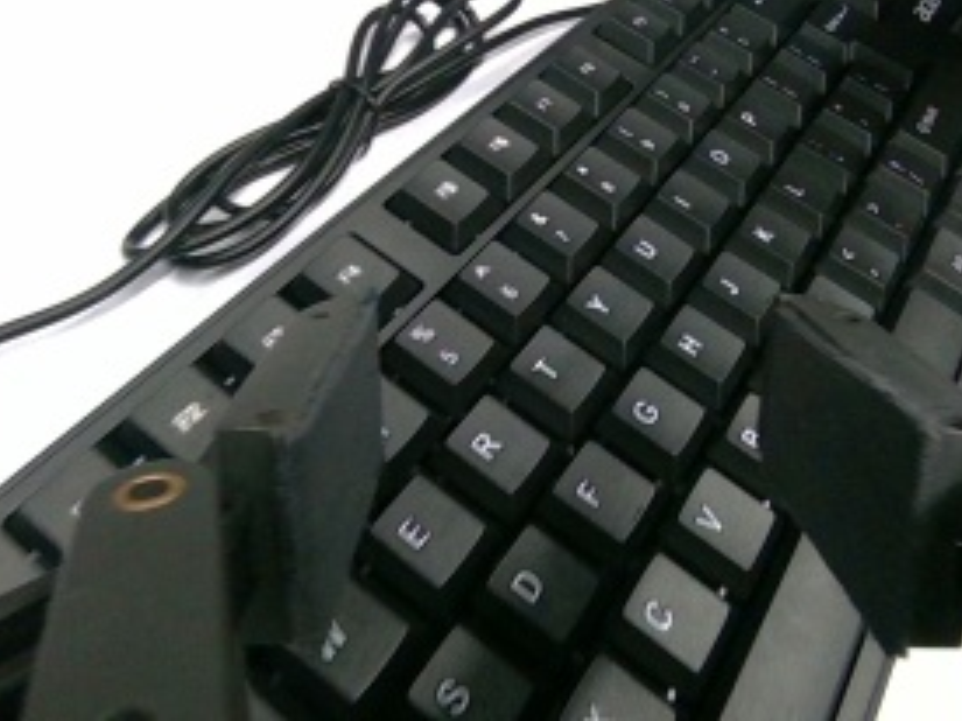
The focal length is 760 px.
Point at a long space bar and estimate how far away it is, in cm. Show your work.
Position in the image: (799, 663)
Endpoints: (760, 627), (849, 667)
Span in the image = sqrt((849 - 760)**2 + (667 - 627)**2) = 98 px
Physical span ~ 1.6 cm
Depth = focal length * physical span / span in the image = 760 * 1.6 / 98 = 12.4 cm
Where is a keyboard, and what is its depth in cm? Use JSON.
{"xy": [781, 131], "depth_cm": 19.2}
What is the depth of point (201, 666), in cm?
4.7
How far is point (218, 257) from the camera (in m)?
0.159
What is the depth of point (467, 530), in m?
0.120
